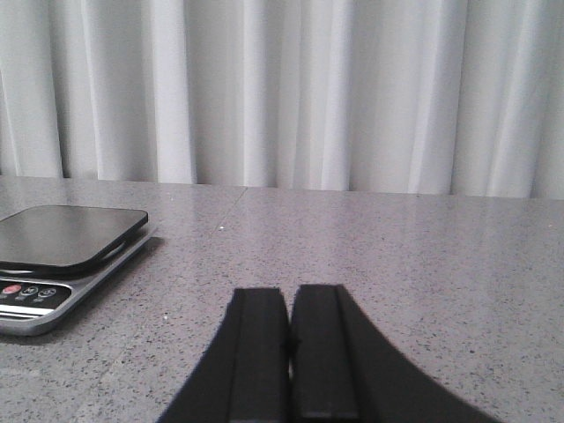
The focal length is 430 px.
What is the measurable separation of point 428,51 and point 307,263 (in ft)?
1.316

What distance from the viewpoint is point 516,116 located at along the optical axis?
2.145 ft

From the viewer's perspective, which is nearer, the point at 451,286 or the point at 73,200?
the point at 451,286

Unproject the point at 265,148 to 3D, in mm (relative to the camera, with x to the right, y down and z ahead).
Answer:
(-23, -88, 718)

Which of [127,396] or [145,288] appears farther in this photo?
[145,288]

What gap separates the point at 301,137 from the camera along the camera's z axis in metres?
0.719

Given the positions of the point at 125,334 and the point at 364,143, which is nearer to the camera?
the point at 125,334

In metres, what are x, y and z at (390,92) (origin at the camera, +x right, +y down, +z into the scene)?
(0.175, -0.170, 0.683)

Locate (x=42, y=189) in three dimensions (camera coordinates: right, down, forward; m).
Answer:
(-0.373, -0.018, 0.690)

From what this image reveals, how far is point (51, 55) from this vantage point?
28.65 inches

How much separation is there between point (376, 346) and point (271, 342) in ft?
0.064

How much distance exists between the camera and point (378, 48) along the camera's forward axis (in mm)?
666

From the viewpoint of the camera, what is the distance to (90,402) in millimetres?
253

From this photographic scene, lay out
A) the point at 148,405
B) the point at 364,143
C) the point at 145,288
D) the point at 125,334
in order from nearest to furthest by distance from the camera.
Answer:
the point at 148,405
the point at 125,334
the point at 145,288
the point at 364,143

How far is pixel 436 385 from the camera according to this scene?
0.223 ft

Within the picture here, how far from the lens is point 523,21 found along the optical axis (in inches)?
24.15

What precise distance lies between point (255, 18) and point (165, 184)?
30.1cm

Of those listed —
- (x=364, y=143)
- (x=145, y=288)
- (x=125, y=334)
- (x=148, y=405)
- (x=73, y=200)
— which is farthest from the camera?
(x=364, y=143)

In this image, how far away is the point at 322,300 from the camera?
0.101 meters

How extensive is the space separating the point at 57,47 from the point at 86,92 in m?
0.088

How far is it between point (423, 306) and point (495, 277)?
0.103 m

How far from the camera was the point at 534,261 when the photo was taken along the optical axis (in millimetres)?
452

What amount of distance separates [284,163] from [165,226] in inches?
10.58
